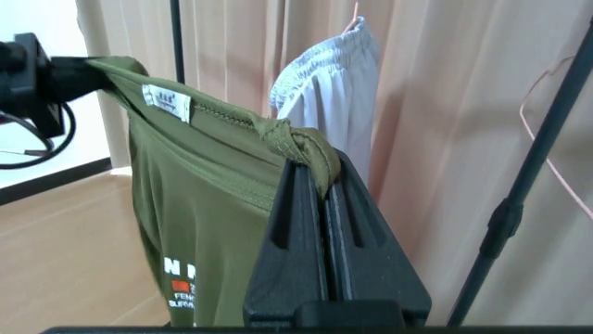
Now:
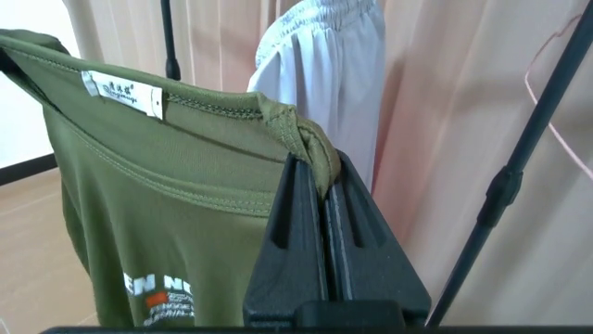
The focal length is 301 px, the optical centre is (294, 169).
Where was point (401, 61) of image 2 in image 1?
[401, 89]
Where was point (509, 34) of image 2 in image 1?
[507, 66]
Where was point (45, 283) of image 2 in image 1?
[45, 301]
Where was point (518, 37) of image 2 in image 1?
[516, 69]
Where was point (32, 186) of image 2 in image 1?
[36, 201]
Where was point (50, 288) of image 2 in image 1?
[49, 306]
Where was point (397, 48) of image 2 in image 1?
[399, 76]
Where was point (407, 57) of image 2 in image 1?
[407, 84]
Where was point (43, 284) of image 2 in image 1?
[42, 302]
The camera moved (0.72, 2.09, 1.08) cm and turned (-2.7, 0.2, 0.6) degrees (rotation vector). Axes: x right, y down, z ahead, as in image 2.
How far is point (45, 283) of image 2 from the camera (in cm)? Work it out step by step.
In image 1: (45, 301)
Lens distortion: small
Corrected for the turn = (45, 301) rotated by (2.7, -0.2, -0.6) degrees = (49, 287)
Shift in x = 49 - 45 = 4 px, too small to triangulate
Estimated depth ≈ 107.4 cm
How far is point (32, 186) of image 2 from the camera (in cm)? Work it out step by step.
In image 1: (36, 201)
Lens distortion: small
Corrected for the turn = (36, 201) rotated by (2.7, -0.2, -0.6) degrees = (36, 189)
Shift in x = 36 - 32 = 4 px, too small to triangulate
Estimated depth ≈ 150.0 cm
